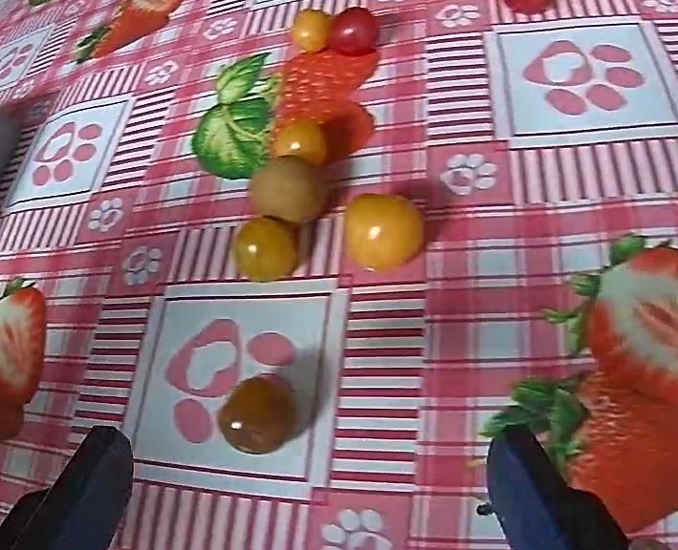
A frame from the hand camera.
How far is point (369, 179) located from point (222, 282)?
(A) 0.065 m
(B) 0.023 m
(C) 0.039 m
A
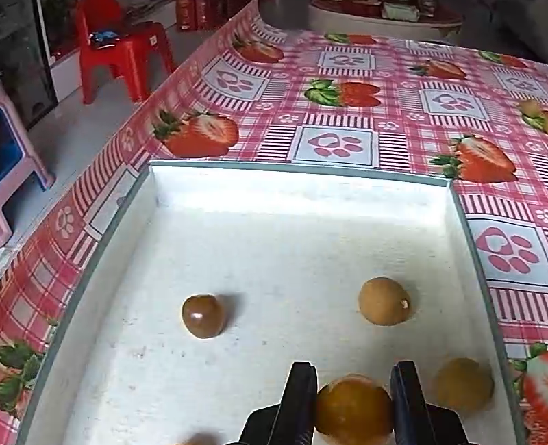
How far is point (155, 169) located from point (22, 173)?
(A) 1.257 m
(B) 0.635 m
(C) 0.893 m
A
